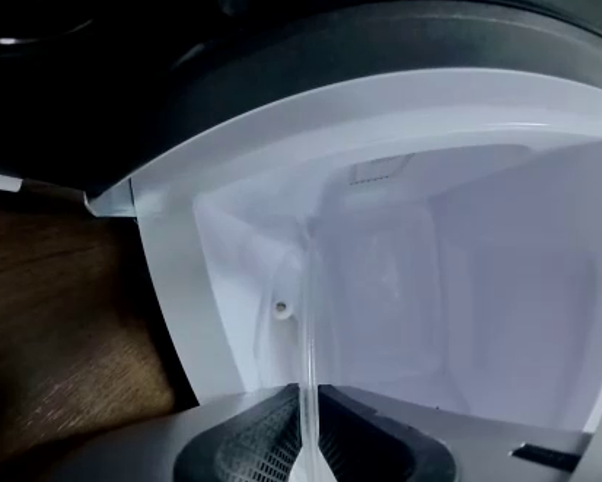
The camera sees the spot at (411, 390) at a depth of 264 mm.
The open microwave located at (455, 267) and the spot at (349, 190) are 176 mm apart.
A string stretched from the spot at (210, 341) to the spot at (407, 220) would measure 298 mm.
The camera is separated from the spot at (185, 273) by 77 mm.
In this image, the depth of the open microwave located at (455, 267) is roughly 258 mm.
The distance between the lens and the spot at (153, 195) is 77 mm.
